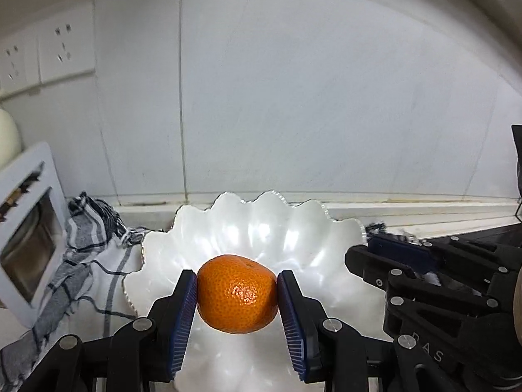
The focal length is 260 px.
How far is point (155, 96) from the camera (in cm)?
27.2
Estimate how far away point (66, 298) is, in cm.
23.8
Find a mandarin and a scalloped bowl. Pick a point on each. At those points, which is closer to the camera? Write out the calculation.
Mandarin: at (236, 288), depth: about 11.0 cm
Scalloped bowl: at (245, 375), depth: about 19.9 cm
Depths: 11.0 < 19.9
Closer: mandarin
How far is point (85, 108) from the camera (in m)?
0.266
